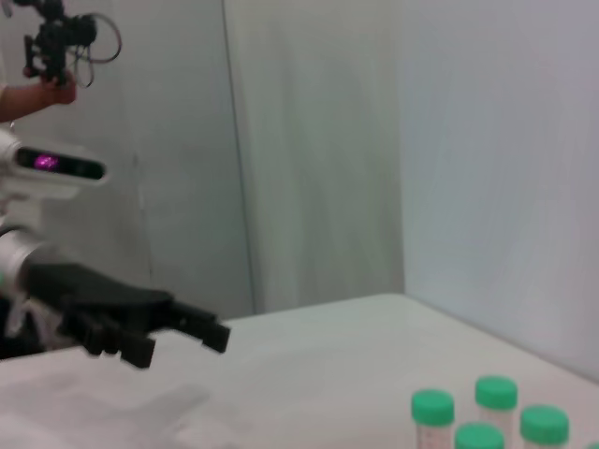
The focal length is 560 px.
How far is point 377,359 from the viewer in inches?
24.98

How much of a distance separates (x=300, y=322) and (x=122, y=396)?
26.4 centimetres

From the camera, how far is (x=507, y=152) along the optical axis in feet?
2.112

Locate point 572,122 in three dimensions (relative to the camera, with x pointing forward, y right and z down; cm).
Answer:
(55.9, 26.0, -10.1)

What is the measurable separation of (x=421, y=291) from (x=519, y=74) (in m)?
0.346

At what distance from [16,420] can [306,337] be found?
32.5cm

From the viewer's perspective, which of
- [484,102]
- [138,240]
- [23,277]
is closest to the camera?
[23,277]

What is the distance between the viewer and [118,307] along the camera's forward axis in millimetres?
428

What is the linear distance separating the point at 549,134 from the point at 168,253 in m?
1.203

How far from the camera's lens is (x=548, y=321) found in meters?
0.623

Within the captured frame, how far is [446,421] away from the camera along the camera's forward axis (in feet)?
0.927

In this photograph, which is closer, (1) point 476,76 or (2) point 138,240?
(1) point 476,76

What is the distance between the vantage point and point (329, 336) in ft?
2.319

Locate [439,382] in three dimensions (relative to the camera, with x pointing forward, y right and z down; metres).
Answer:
(0.575, 0.134, 0.158)

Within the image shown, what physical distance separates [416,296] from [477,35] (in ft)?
1.244

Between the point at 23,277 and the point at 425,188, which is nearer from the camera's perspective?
the point at 23,277

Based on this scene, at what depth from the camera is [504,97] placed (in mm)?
639

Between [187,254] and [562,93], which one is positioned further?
[187,254]

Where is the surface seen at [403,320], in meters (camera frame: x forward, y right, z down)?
(0.757, 0.131, 0.126)

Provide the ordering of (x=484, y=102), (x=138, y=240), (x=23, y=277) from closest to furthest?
(x=23, y=277) < (x=484, y=102) < (x=138, y=240)

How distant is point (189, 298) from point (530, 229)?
1177mm

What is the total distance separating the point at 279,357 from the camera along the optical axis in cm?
64.5

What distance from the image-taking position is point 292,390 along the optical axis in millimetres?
565
